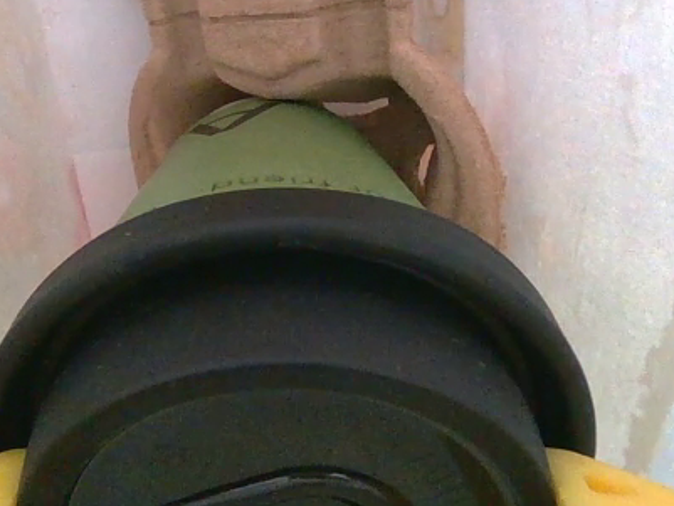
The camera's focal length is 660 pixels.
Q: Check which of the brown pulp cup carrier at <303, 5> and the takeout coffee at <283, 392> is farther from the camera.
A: The brown pulp cup carrier is more distant.
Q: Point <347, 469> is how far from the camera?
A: Roughly 8.2 centimetres.
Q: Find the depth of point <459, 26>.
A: The depth is 19.6 centimetres.
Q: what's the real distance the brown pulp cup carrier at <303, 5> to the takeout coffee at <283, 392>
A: It comes to 10.8 centimetres.
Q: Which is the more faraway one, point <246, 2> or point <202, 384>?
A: Point <246, 2> sits farther back.
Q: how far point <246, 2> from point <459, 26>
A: About 7.1 centimetres apart.
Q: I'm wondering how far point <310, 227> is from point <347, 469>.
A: My estimate is 3.0 centimetres.
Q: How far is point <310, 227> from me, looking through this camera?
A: Looks like 7.9 centimetres.
